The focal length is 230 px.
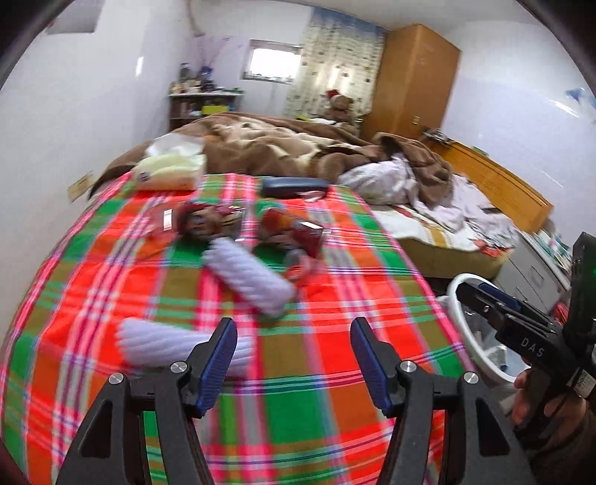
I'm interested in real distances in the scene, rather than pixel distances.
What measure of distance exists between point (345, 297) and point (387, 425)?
149 millimetres

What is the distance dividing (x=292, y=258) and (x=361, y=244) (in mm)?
149

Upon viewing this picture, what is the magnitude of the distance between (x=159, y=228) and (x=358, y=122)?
270.9 cm

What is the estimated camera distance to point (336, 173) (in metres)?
0.64

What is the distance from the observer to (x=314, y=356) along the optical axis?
7.67 inches

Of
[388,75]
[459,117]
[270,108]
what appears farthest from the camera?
[270,108]

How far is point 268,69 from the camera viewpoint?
1882mm

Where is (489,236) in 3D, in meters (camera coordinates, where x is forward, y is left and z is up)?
(0.868, -1.005, 0.131)

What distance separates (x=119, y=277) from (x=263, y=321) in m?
0.17

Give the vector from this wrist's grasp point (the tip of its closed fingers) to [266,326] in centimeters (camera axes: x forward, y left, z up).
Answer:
(7.9, 2.7, -2.6)

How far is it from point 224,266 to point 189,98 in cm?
240.6

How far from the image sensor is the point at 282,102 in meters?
2.12

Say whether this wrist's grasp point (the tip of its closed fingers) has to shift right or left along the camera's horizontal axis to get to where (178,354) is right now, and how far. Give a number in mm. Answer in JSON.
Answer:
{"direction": "left", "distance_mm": 85}

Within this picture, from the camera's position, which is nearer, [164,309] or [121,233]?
[164,309]

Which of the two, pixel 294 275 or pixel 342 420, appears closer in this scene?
pixel 342 420

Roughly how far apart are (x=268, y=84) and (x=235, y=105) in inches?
19.21

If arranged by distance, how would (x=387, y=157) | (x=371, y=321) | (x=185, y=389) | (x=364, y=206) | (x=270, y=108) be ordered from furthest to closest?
1. (x=270, y=108)
2. (x=387, y=157)
3. (x=364, y=206)
4. (x=371, y=321)
5. (x=185, y=389)

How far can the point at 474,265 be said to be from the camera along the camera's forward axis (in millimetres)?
793

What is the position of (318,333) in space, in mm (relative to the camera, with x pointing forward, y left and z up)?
(215, -22, -69)

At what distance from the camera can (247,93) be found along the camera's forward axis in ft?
6.56

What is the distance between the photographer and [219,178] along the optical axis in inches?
17.12

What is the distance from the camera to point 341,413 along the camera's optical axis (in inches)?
6.14

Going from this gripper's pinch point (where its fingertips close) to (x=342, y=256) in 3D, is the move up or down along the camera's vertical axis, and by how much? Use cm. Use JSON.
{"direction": "up", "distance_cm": 4.2}

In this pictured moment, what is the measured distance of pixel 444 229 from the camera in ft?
2.62

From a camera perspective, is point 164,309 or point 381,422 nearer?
point 381,422

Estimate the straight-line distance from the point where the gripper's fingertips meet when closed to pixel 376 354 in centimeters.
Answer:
5.7

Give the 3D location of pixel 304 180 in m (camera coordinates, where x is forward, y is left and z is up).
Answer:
(0.443, -0.019, 0.165)
